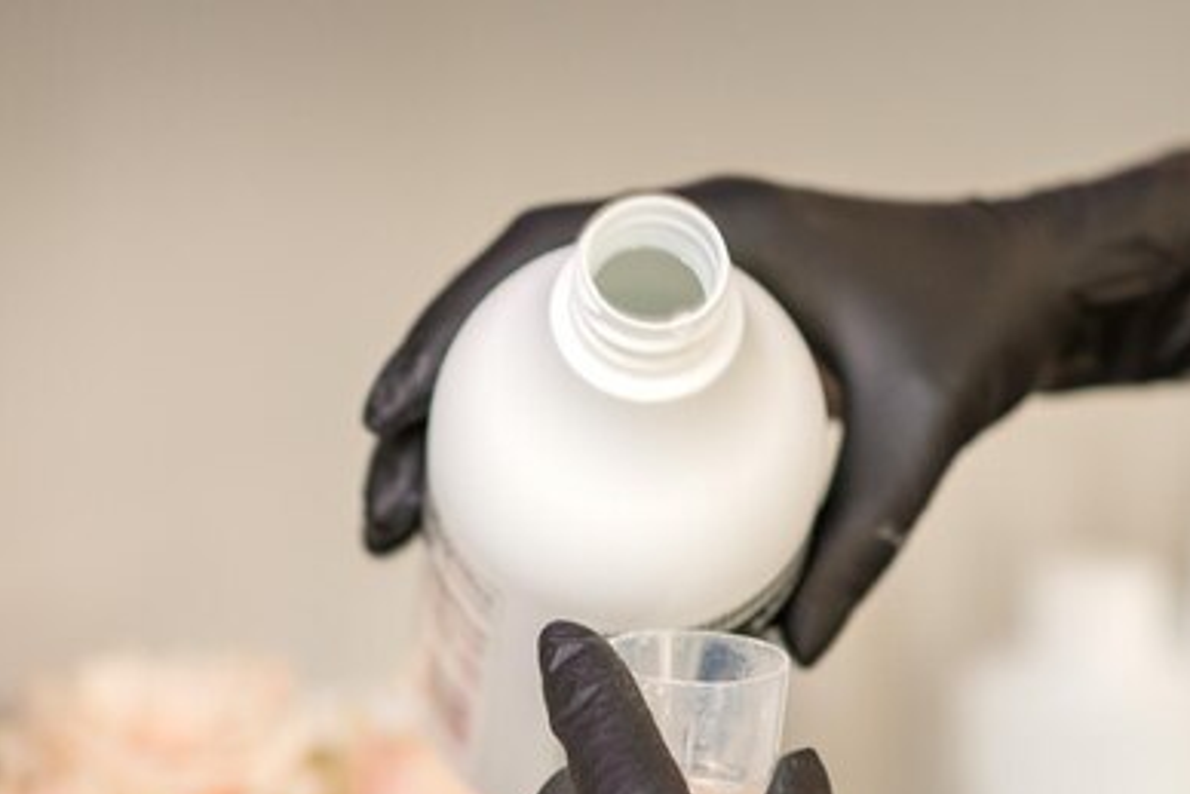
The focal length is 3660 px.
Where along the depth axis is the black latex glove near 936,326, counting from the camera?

80.4 cm.

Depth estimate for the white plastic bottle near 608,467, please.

The white plastic bottle near 608,467 sits about 67.9 cm away.

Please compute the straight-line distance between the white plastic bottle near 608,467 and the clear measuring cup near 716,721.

About 5.1 cm, straight-line.

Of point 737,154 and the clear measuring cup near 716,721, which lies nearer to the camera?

The closer one is the clear measuring cup near 716,721.

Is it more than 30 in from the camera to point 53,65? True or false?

true

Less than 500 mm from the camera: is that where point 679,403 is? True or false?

false

